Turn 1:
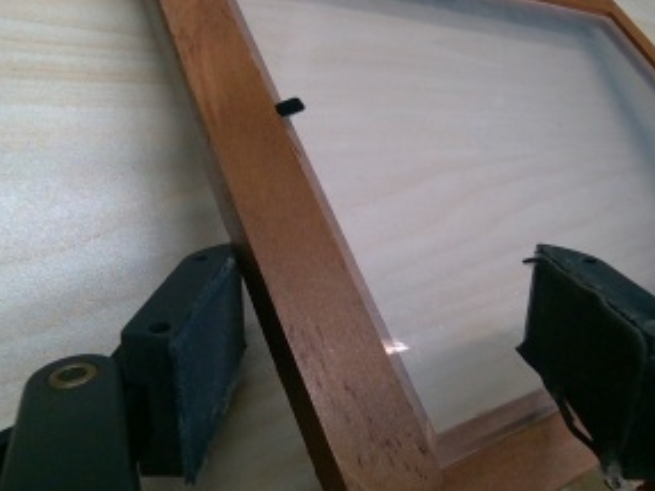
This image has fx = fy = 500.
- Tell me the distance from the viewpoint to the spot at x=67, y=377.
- 0.066 meters
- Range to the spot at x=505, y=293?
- 0.166 meters
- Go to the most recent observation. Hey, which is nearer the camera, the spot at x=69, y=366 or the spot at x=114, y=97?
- the spot at x=69, y=366
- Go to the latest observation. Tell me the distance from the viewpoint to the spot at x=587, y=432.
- 0.080 meters
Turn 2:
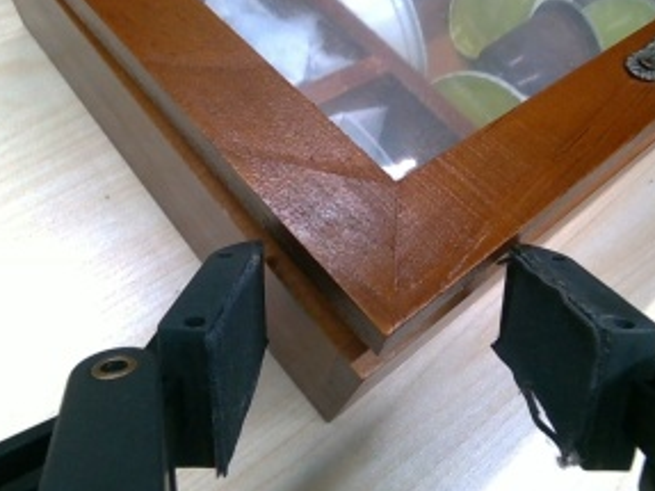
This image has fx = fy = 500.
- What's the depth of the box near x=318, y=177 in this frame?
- 0.090 meters
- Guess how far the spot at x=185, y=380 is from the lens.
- 0.070 meters
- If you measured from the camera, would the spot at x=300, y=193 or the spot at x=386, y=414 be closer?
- the spot at x=300, y=193
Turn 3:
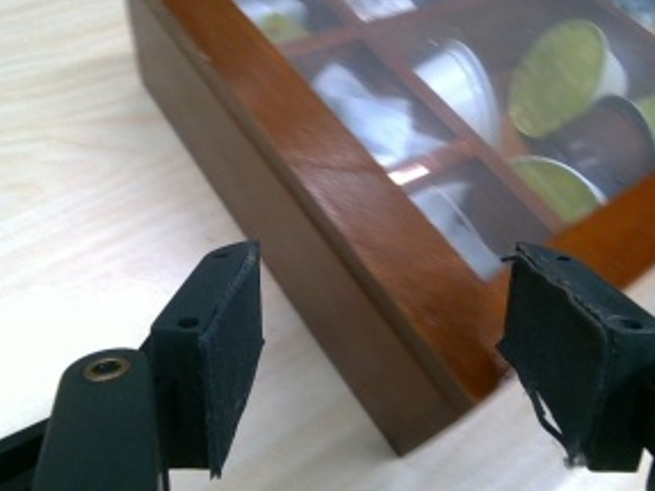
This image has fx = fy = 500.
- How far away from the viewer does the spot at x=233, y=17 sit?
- 0.166 meters
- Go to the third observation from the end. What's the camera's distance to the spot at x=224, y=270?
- 0.083 meters
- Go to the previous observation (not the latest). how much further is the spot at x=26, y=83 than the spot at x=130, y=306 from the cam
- 0.037 meters
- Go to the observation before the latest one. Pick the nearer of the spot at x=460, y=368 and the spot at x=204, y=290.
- the spot at x=204, y=290
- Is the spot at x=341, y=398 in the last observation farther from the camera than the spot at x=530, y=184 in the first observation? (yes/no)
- no
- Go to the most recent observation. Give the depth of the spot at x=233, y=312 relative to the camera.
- 0.081 meters
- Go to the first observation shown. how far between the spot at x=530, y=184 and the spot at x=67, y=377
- 0.181 meters
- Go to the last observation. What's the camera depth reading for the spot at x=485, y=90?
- 0.181 meters
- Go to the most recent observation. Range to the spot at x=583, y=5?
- 0.227 meters
